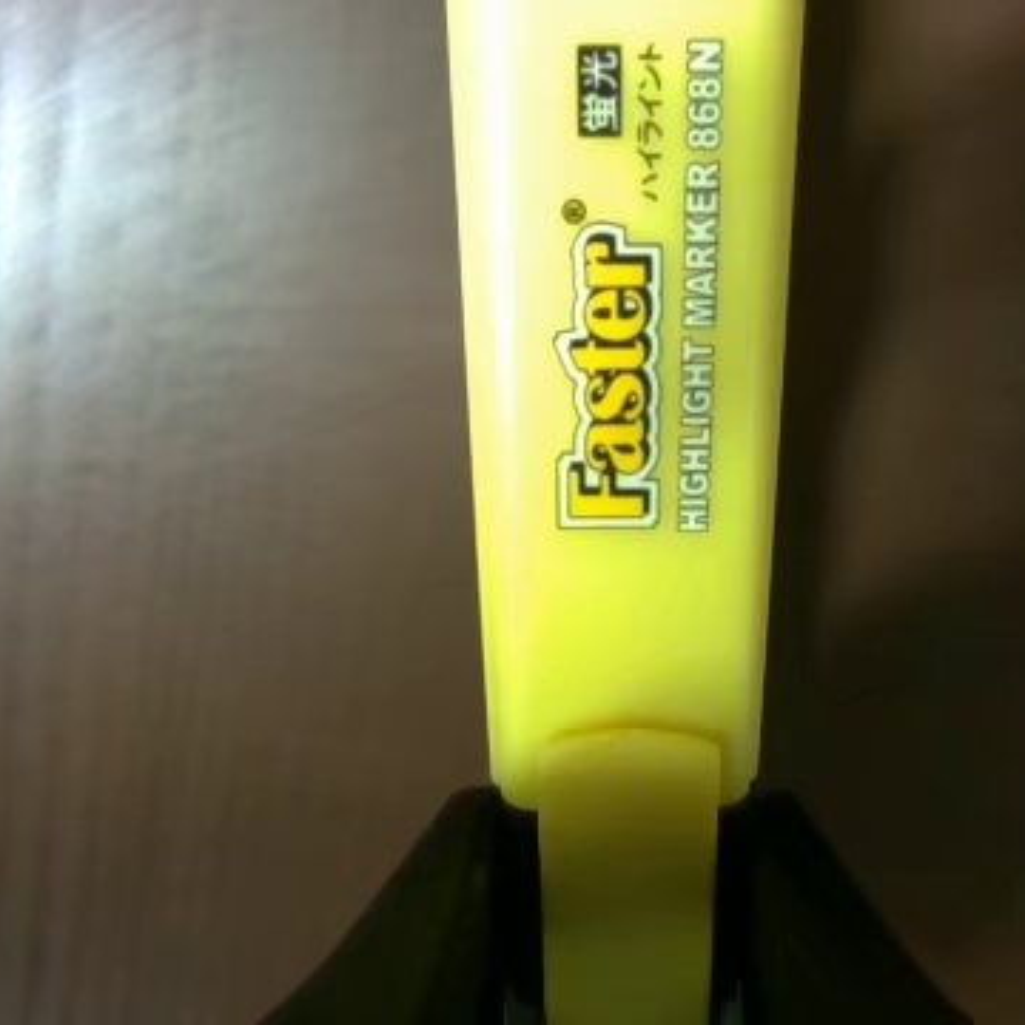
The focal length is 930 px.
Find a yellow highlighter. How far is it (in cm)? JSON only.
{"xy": [624, 101], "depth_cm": 6.0}
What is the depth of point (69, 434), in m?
0.095
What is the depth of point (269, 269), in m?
0.091
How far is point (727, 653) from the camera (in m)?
0.071
